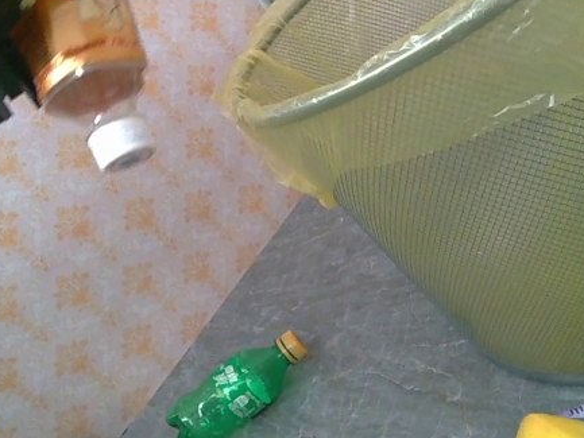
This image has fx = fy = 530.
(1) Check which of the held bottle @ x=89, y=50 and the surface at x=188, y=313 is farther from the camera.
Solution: The surface at x=188, y=313
